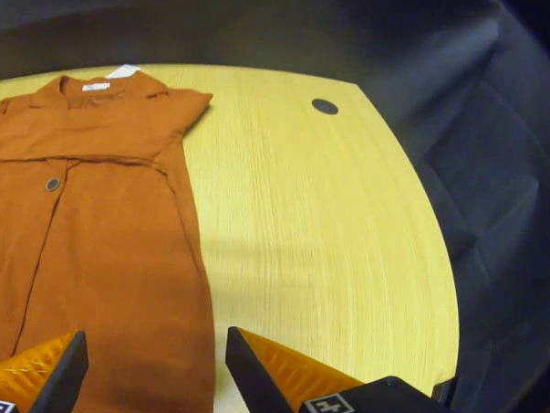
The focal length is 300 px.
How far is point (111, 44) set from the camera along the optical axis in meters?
0.459

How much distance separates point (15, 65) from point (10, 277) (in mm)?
597

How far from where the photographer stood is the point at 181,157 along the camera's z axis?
37.8 cm

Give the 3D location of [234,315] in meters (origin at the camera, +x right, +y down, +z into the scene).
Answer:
(-0.034, 0.125, 0.281)

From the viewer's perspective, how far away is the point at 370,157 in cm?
49.7

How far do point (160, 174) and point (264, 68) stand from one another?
0.423 metres

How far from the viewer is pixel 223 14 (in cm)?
45.1

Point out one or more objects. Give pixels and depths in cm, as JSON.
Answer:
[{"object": "wooden table", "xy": [337, 247], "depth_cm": 36.5}]

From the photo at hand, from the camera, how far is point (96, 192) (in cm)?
31.2

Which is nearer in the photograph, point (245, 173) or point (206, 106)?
point (245, 173)

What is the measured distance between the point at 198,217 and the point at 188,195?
36 mm

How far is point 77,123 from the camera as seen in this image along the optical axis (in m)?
0.368

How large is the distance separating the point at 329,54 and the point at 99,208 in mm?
589

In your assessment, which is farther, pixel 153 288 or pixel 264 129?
pixel 264 129

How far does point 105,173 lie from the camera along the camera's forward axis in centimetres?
33.5

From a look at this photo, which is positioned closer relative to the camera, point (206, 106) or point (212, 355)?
point (212, 355)

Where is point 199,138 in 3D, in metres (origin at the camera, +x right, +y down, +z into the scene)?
(-0.110, -0.118, 0.427)

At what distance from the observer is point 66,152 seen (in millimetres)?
328
